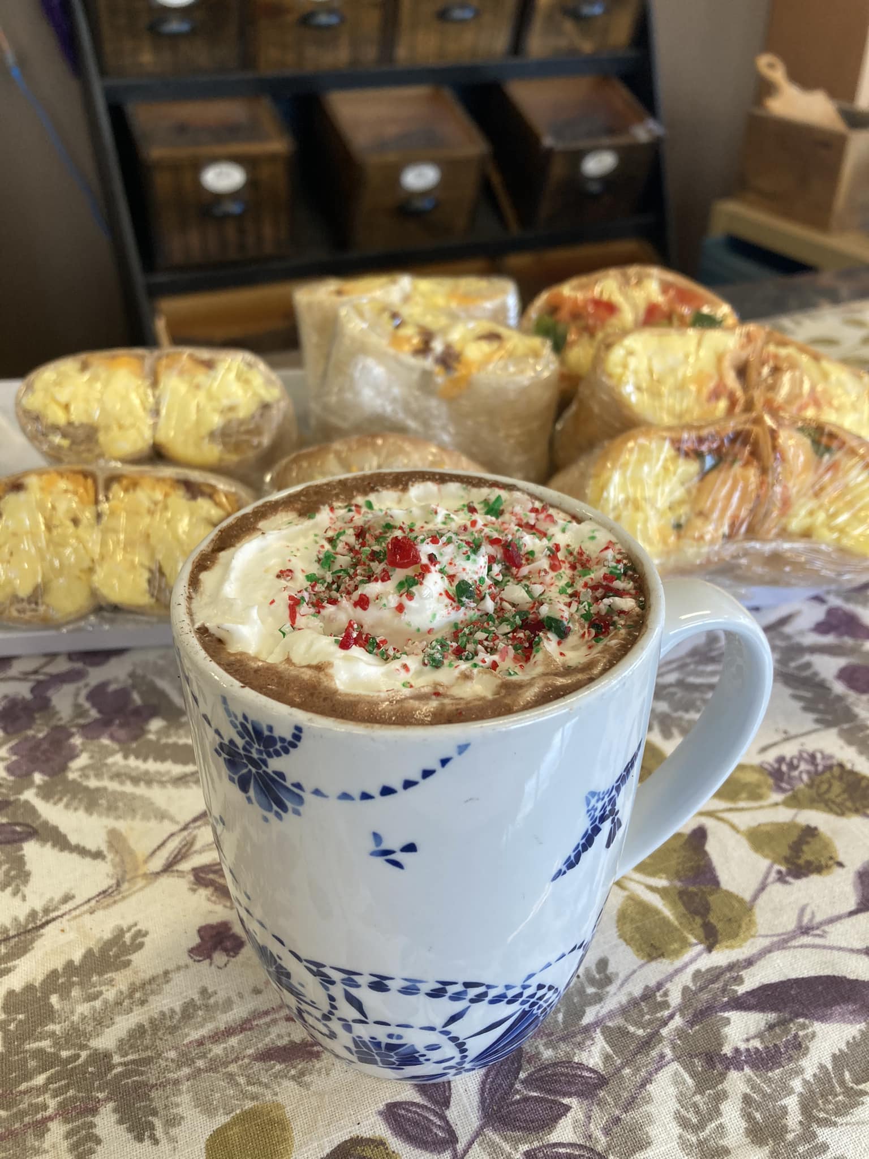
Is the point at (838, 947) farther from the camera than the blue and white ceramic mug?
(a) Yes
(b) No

a

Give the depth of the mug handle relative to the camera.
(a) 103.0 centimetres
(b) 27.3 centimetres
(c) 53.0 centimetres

b

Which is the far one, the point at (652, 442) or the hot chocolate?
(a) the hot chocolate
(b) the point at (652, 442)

b

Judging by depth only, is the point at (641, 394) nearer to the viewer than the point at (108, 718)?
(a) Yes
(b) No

b

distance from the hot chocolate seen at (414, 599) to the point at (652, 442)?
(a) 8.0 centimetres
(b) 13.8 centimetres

b

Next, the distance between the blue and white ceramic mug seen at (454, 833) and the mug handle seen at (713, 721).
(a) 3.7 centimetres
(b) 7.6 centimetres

b

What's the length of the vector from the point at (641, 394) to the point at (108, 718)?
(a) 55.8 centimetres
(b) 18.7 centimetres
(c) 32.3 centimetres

b

